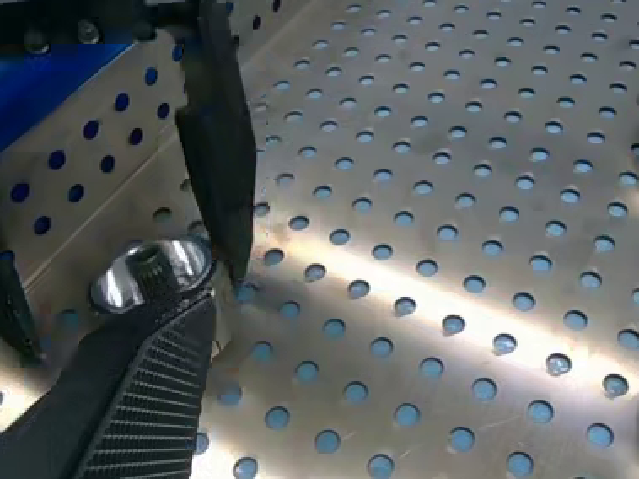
distance from camera to the surface at x=182, y=331? (in cm) Roughly is fine. Tell me briefly.
Answer: 9 cm.
Of the two, the surface at x=385, y=277 and the surface at x=592, y=118, which is closest to the camera? Tell me briefly.
Answer: The surface at x=385, y=277.
Let me know the depth of the surface at x=334, y=103. (in cm) Roughly is fine. Answer in a sentence.
Answer: The camera is 27 cm from the surface at x=334, y=103.
Is the surface at x=538, y=149 nearer the camera than the surface at x=439, y=44 is?
Answer: Yep.
